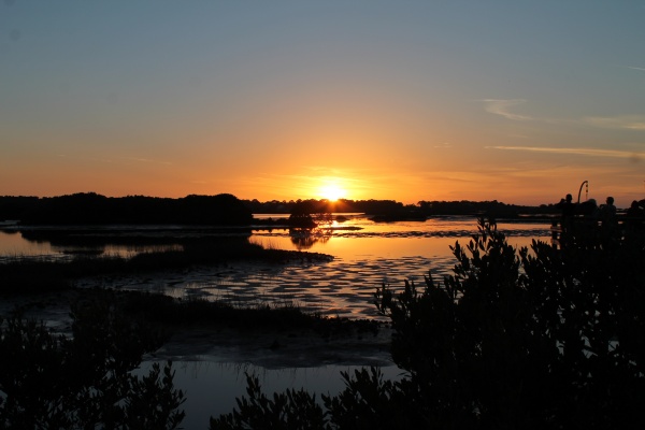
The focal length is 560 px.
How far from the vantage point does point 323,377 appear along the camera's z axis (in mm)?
11242

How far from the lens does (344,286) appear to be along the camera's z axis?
24.3 m

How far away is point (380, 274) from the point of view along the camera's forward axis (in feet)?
90.8

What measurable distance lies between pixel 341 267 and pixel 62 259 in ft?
56.3

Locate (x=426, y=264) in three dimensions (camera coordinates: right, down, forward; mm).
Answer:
(5850, 2819, 31750)

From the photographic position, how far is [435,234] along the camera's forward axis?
6341cm

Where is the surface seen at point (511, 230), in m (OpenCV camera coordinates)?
(22.20, 1.83, 66.25)

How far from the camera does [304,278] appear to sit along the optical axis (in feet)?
88.3

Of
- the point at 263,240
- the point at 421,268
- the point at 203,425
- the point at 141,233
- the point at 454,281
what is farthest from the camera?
the point at 141,233

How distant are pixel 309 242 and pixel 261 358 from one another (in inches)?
1679

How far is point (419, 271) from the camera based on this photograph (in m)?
28.5

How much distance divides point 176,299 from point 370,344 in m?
9.20

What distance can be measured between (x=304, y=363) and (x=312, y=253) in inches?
1106

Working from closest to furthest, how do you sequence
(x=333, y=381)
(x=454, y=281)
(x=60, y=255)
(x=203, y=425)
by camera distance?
(x=454, y=281)
(x=203, y=425)
(x=333, y=381)
(x=60, y=255)

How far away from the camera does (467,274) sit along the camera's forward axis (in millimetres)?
6602

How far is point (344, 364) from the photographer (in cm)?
1214

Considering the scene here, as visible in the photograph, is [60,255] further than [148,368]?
Yes

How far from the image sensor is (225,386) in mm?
10852

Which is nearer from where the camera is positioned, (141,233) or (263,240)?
(263,240)

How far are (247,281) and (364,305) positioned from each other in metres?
8.70

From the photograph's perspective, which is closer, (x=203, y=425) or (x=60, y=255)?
(x=203, y=425)

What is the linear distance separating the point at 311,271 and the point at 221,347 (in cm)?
1617

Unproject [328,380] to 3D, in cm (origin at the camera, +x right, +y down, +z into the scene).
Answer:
(12, 325, 1110)
